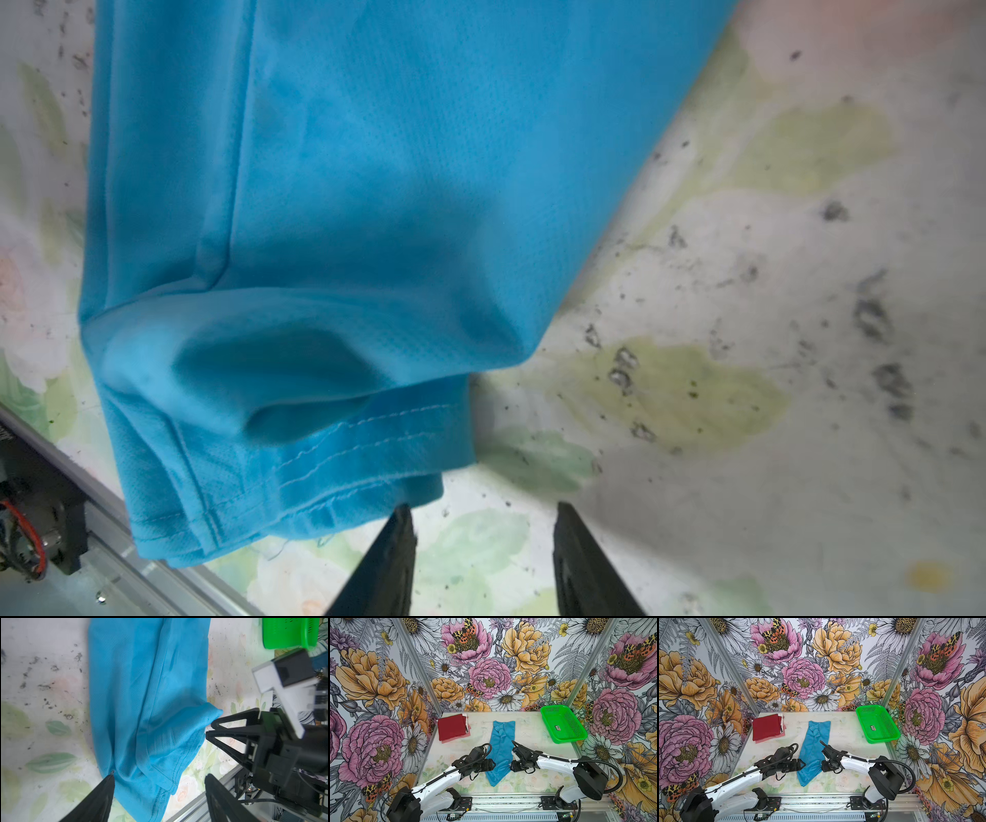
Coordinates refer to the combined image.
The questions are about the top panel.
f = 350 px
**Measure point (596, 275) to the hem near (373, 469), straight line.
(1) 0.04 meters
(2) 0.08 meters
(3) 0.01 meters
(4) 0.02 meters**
(2)

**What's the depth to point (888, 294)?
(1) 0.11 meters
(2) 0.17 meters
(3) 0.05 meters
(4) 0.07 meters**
(4)

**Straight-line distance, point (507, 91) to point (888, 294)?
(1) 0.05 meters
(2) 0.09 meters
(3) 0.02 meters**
(2)

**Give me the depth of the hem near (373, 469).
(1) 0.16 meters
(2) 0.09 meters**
(2)

